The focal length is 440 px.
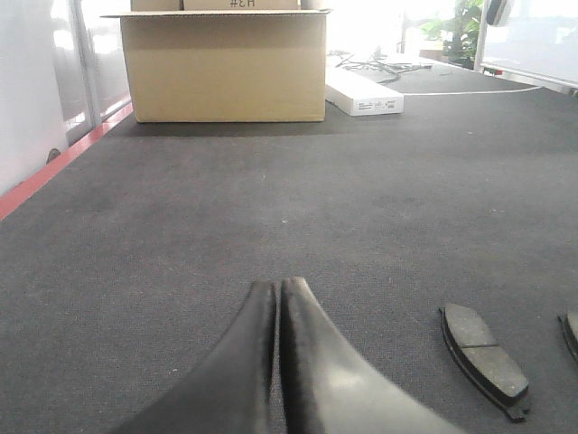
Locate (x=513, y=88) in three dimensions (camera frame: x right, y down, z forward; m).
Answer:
(0.779, -0.362, 1.483)

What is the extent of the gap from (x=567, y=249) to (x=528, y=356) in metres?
0.208

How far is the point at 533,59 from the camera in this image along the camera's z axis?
5.209 feet

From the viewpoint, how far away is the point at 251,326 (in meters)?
0.094

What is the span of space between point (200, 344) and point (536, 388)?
253mm

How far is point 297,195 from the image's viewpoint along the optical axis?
0.653 metres

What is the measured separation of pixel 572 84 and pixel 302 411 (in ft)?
5.386

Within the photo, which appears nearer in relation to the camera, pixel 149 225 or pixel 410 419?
pixel 410 419

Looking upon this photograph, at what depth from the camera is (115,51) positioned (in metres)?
1.387

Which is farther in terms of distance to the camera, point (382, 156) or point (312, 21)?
point (312, 21)

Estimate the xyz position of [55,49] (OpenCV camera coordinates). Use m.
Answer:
(-0.477, -0.319, 0.967)

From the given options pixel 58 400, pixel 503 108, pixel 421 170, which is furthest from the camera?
pixel 503 108

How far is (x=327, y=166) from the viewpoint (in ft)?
2.546

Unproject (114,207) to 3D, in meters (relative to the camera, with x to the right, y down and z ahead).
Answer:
(-0.228, 0.014, 0.625)

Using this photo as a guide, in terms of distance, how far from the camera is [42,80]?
0.891 metres

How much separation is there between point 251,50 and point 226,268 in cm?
68.6

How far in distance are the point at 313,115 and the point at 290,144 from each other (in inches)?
7.91

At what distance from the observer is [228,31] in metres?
1.005

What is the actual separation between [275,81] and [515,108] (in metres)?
0.660

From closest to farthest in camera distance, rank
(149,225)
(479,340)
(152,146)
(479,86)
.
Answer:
(479,340) < (149,225) < (152,146) < (479,86)

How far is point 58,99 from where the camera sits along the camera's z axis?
95.0cm

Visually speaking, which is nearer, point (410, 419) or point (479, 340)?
point (410, 419)

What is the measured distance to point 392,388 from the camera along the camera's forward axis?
7.8 centimetres
